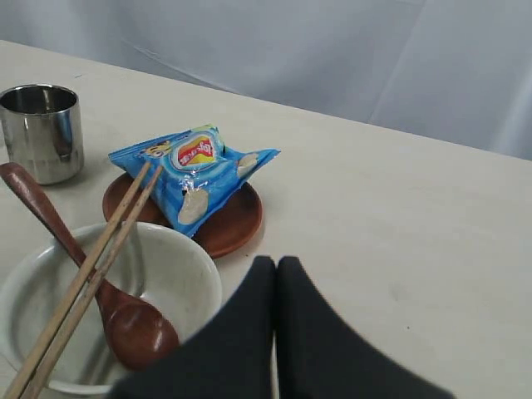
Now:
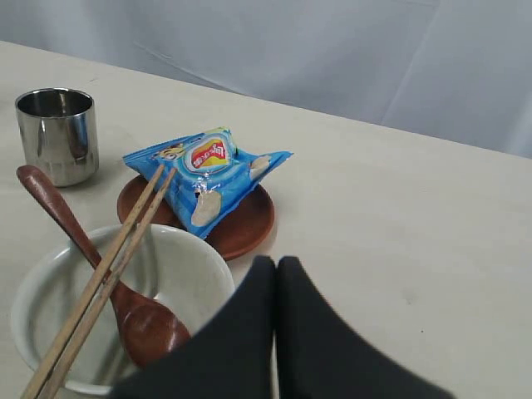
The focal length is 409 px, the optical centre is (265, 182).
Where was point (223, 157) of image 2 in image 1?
[210, 155]
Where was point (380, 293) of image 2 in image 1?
[366, 290]
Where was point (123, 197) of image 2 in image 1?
[108, 195]
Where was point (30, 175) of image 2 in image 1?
[12, 173]
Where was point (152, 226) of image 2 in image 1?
[138, 224]
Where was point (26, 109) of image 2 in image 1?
[8, 105]
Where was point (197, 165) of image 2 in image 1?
[184, 162]
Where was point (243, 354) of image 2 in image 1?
on the gripper
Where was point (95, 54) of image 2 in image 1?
[80, 50]
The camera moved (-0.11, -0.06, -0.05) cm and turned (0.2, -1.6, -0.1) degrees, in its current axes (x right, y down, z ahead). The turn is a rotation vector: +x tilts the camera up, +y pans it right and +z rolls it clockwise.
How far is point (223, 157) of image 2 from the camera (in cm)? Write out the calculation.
In image 1: (210, 155)
Lens distortion: small
With the camera's turn undone = (210, 155) rotated by (-0.2, 1.6, 0.1) degrees = (222, 156)
Disparity in x = 222 - 223 = -1 px, too small to triangulate
Depth by eye ≈ 39.6 cm
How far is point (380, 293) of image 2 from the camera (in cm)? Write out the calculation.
In image 1: (366, 290)
Lens distortion: small
With the camera's turn undone = (366, 290) rotated by (-0.2, 1.6, 0.1) degrees = (378, 293)
Disparity in x = 378 - 380 = -2 px, too small to triangulate
Depth by eye ≈ 37.1 cm
